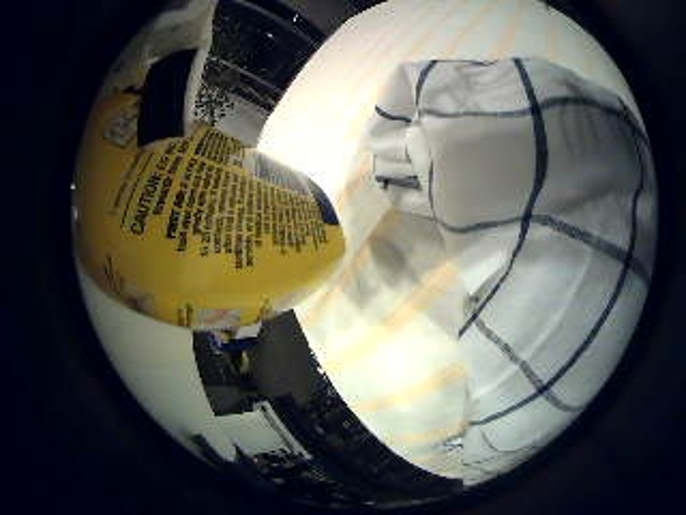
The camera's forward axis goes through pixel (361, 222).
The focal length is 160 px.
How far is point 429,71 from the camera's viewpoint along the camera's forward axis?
0.064 meters

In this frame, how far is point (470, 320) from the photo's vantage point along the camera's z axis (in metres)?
0.064

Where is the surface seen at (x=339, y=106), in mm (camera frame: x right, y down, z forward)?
(-46, -191, 257)

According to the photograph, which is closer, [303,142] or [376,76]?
[376,76]

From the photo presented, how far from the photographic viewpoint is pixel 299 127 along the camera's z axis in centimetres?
35.2

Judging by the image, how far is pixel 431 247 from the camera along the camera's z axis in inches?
4.58

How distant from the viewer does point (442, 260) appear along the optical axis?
10.9 centimetres

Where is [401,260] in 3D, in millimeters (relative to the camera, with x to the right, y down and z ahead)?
(30, 39, 129)

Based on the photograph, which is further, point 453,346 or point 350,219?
point 350,219

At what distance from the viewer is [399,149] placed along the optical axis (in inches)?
4.68

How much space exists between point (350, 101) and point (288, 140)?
0.223m

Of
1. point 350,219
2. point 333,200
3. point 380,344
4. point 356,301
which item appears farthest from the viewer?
point 333,200

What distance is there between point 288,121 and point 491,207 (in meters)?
0.563

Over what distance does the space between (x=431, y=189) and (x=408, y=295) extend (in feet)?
0.280

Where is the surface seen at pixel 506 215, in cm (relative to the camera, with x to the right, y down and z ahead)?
(6.0, 0.1, 5.5)

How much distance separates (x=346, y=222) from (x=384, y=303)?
9.3 cm

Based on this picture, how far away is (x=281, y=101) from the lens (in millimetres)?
662

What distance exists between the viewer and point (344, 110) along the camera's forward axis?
0.797ft

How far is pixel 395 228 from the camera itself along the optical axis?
0.456 ft

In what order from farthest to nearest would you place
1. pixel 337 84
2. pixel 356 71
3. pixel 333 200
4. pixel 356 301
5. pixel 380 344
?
1. pixel 337 84
2. pixel 356 71
3. pixel 333 200
4. pixel 356 301
5. pixel 380 344

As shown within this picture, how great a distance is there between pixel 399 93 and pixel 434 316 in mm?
161

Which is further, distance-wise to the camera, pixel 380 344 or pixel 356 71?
pixel 356 71

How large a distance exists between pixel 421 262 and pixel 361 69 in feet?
1.166
